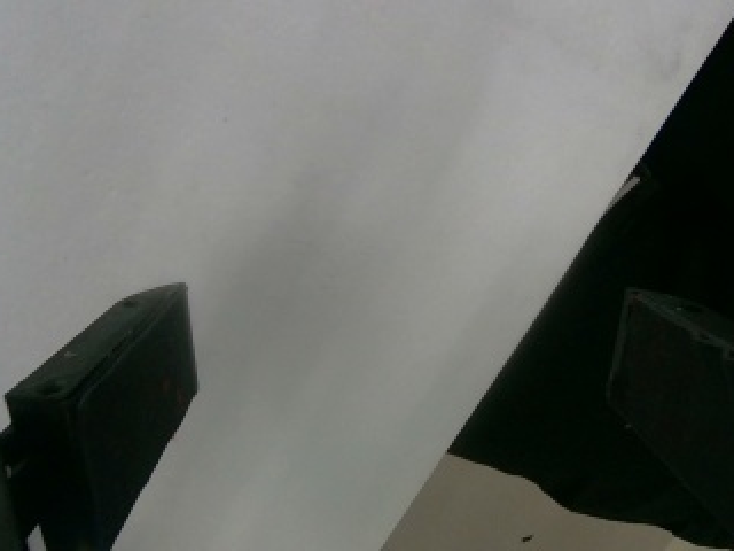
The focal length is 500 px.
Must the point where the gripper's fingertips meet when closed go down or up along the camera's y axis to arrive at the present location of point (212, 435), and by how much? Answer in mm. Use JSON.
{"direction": "down", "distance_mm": 63}

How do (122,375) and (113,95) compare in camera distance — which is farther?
(113,95)

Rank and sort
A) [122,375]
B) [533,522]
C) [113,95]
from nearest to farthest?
[122,375] < [113,95] < [533,522]

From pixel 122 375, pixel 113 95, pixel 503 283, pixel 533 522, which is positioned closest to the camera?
pixel 122 375

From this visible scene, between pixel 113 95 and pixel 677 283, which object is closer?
pixel 113 95

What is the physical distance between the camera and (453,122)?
19.7 cm

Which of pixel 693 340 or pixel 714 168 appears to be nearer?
pixel 693 340

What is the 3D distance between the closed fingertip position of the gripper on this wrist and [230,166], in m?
0.099

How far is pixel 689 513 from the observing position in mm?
423

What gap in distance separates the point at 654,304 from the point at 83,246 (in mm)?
176

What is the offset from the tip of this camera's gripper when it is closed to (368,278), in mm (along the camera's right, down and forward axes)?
(-6, -6, 97)

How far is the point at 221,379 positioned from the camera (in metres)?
0.209

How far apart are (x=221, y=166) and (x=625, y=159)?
173 mm

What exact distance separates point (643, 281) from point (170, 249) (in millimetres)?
344

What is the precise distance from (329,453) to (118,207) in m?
0.145

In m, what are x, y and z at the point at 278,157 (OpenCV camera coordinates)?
(-0.033, -0.044, 0.183)

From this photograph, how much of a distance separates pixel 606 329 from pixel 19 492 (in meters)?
0.393

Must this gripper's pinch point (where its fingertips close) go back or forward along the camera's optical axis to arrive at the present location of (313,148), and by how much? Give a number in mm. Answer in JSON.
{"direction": "forward", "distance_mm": 72}

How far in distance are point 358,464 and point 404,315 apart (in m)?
0.082

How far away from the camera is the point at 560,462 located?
41.1 centimetres

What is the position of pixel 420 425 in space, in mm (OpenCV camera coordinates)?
(26, 74, 246)

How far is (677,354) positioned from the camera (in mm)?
78

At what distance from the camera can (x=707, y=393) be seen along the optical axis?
7.3cm

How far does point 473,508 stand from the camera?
1.281 m

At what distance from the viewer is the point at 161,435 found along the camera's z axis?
0.084 meters

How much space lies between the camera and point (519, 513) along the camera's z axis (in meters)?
1.334

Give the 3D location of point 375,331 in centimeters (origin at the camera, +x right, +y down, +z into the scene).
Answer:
(0.3, 2.5, 22.1)
